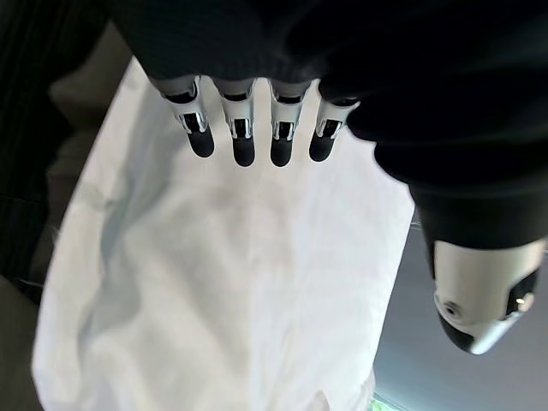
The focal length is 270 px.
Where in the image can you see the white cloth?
(232, 300)

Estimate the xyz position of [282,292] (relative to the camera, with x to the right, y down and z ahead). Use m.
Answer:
(0.002, 0.078, 0.292)

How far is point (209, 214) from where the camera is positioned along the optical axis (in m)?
0.232

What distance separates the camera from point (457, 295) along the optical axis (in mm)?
92

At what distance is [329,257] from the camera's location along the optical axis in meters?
0.351

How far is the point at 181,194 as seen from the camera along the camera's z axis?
223 mm

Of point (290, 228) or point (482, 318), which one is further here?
point (290, 228)

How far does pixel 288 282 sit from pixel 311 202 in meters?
0.092

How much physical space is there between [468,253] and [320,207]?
0.780 ft

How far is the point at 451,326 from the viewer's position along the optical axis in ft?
0.359

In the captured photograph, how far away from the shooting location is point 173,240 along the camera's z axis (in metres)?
0.220

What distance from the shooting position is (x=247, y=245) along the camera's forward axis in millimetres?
252

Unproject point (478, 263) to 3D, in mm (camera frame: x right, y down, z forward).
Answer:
(58, 12, 78)

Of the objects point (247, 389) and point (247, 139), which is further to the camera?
point (247, 389)

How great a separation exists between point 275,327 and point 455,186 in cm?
26.4

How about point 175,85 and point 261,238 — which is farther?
point 261,238

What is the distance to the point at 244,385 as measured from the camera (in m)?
0.261

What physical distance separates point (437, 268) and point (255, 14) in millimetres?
89
